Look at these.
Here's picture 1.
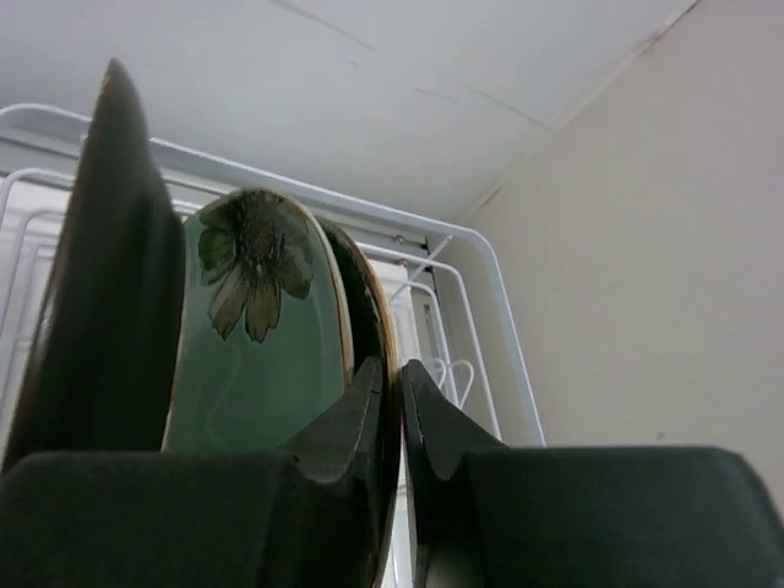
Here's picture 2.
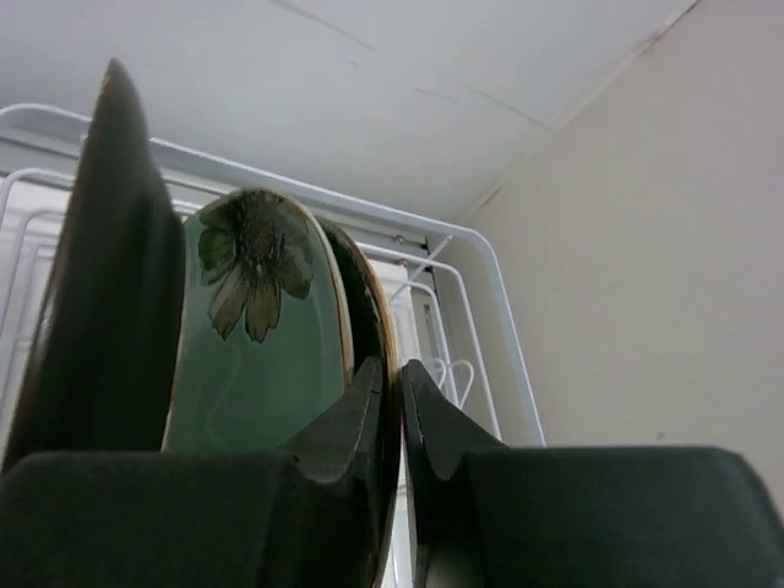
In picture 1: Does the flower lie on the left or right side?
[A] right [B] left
[B] left
